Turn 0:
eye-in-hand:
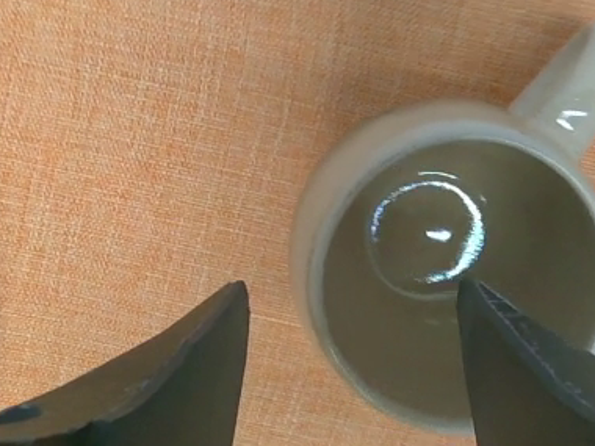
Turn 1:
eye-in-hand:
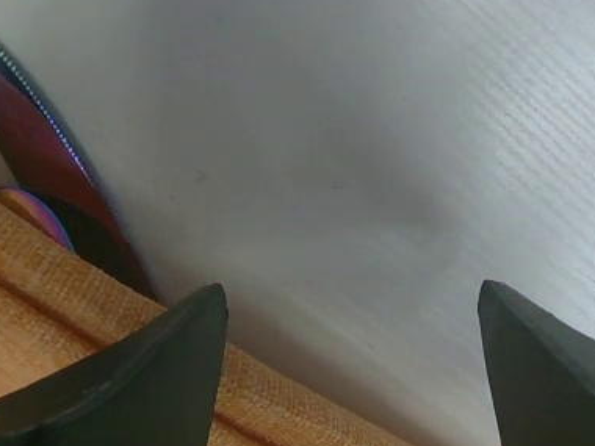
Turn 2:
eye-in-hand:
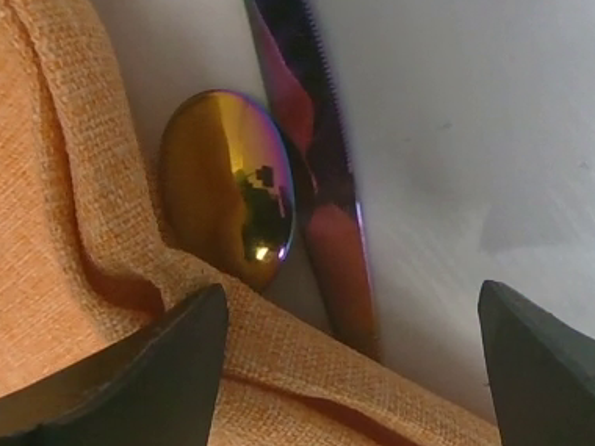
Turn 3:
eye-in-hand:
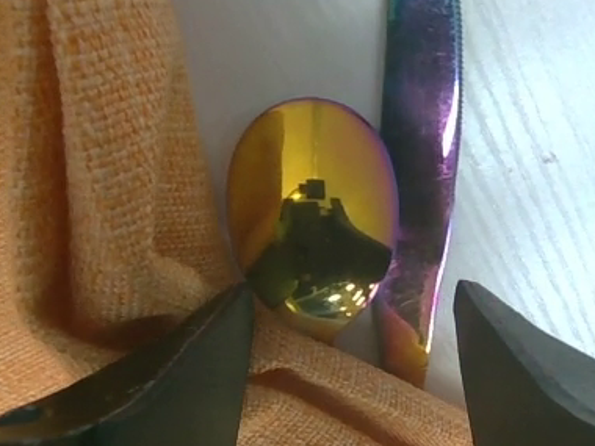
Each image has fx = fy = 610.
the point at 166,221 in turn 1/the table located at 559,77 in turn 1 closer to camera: the table located at 559,77 in turn 1
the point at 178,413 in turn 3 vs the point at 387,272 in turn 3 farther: the point at 387,272 in turn 3
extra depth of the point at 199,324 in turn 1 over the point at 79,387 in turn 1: 4 cm
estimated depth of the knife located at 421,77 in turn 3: 14 cm
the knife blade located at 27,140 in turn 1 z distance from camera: 16 cm
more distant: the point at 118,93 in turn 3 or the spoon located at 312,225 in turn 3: the spoon located at 312,225 in turn 3
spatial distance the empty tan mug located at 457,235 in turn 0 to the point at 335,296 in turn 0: 8 cm
